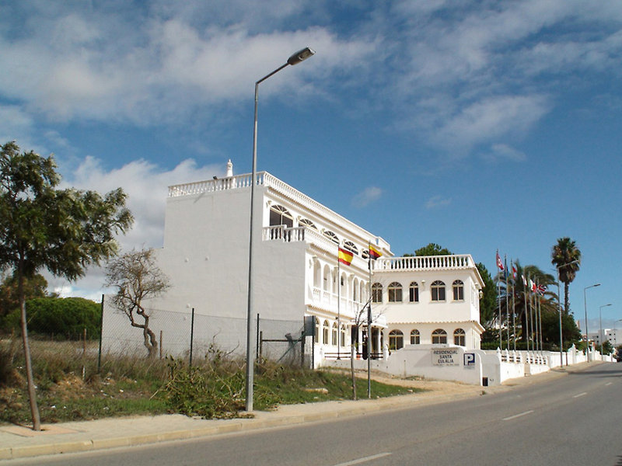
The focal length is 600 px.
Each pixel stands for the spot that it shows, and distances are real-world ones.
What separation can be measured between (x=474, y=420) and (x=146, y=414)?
27.0ft

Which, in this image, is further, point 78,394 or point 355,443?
point 78,394

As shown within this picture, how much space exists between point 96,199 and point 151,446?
5325 mm

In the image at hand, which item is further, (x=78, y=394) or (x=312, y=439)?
(x=78, y=394)

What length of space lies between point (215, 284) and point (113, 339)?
10552 millimetres

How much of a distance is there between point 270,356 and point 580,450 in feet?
56.0

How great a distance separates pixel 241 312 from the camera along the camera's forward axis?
3438 cm

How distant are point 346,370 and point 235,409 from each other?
52.7ft

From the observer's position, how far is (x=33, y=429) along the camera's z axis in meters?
11.6

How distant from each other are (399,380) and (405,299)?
15712mm

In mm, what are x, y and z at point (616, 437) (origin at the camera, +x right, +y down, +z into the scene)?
(6141, 4113, 12031)

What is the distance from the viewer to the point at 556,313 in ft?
241

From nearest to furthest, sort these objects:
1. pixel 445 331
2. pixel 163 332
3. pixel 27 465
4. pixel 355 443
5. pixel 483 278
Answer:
pixel 27 465
pixel 355 443
pixel 163 332
pixel 445 331
pixel 483 278

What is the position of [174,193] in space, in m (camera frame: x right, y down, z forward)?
(-8.79, -2.53, 38.62)

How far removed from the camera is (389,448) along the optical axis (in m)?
10.7

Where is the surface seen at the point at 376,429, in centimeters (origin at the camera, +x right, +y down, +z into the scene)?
(150, 449, 1366)

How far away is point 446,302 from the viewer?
4462cm

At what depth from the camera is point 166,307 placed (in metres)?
36.9

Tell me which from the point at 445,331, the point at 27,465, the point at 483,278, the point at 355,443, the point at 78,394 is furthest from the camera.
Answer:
the point at 483,278

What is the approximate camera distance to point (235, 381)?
59.6 feet

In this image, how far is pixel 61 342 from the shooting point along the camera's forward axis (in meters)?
17.3

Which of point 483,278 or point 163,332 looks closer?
point 163,332

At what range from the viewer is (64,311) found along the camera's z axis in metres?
42.7
